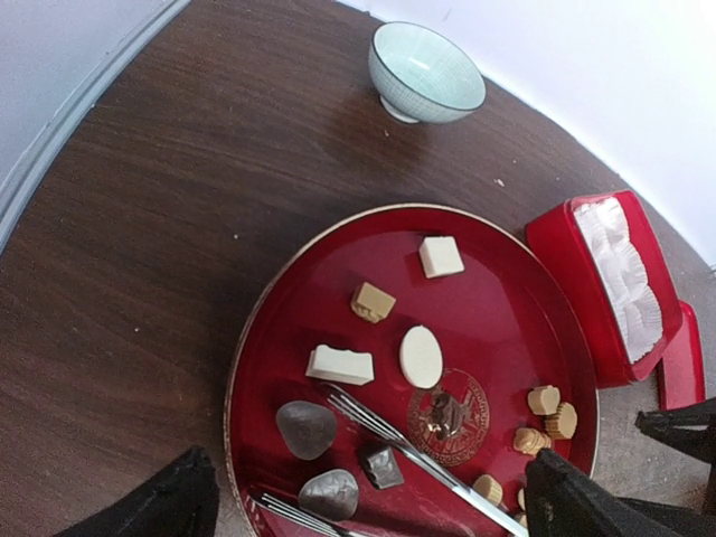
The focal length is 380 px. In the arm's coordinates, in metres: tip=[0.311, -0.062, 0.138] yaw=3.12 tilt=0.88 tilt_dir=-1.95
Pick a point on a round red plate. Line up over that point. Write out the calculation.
Round red plate: pixel (500, 319)
Going straight down, the gripper lands at: (292, 449)
Error right in the image ≈ 0.166 m
Error up in the image ≈ 0.096 m
Image right, in the arm's axes = (cos(yaw), sin(yaw)) = (cos(3.12), sin(3.12)) = (-1.000, 0.022)
Image up, in the arm's axes = (-sin(yaw), cos(yaw)) = (-0.022, -1.000)
Move = error right · image right + error up · image up = 0.166 · (-1.000, 0.022) + 0.096 · (-0.022, -1.000) = (-0.168, -0.092) m
Target = tip + move = (0.311, -0.062) + (-0.168, -0.092) = (0.143, -0.154) m
Distance to move = √((-0.168)² + (-0.092)²) = 0.192 m
Already lined up (within 0.02 m)? 0.192 ≥ 0.02, so no
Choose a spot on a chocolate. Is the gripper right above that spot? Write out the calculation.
Chocolate: pixel (378, 463)
Going straight down, the gripper lands at: (292, 449)
Error right in the image ≈ 0.048 m
Error up in the image ≈ -0.007 m
Image right, in the arm's axes = (cos(yaw), sin(yaw)) = (cos(3.12), sin(3.12)) = (-1.000, 0.022)
Image up, in the arm's axes = (-sin(yaw), cos(yaw)) = (-0.022, -1.000)
Move = error right · image right + error up · image up = 0.048 · (-1.000, 0.022) + (-0.007) · (-0.022, -1.000) = (-0.048, 0.008) m
Target = tip + move = (0.311, -0.062) + (-0.048, 0.008) = (0.263, -0.054) m
Distance to move = √((-0.048)² + 0.008²) = 0.049 m
Lined up (within 0.02 m)? 0.049 ≥ 0.02, so no
